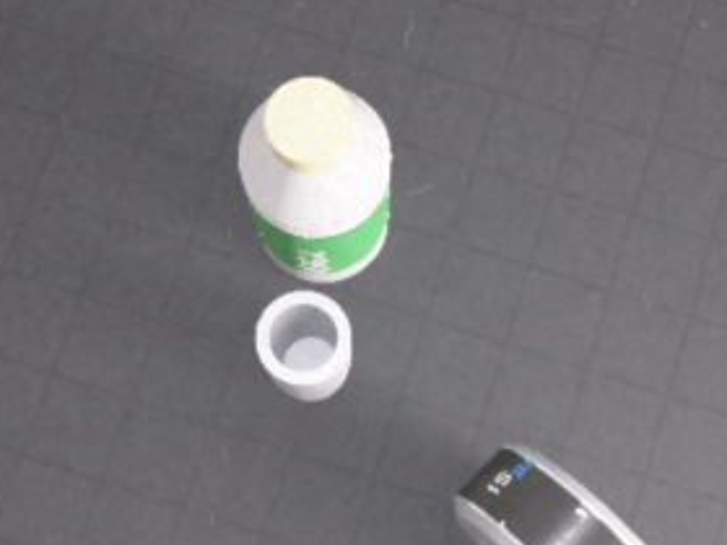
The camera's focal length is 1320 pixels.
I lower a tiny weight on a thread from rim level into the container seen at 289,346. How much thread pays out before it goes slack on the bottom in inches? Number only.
2
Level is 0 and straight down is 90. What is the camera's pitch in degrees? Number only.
77
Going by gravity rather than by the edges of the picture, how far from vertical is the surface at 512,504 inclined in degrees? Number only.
52
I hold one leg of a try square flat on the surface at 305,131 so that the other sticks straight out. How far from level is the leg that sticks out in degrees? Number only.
90
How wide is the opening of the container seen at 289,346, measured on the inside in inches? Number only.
1
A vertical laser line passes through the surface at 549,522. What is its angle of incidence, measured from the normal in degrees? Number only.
18
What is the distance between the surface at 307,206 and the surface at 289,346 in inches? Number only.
4
